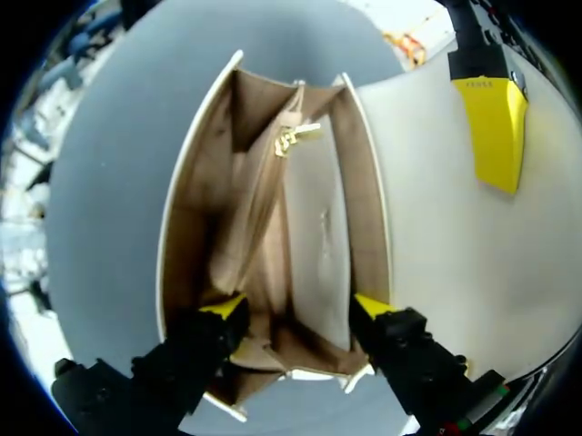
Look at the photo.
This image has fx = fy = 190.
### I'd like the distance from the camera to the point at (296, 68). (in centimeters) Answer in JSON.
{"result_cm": 21.5}

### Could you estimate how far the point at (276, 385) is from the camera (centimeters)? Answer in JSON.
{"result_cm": 17.2}

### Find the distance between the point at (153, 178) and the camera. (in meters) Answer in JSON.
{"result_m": 0.147}

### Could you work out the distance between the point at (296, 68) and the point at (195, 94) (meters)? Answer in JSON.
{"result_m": 0.149}

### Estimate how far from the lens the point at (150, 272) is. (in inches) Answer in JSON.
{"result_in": 5.5}

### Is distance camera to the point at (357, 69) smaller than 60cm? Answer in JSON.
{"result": true}

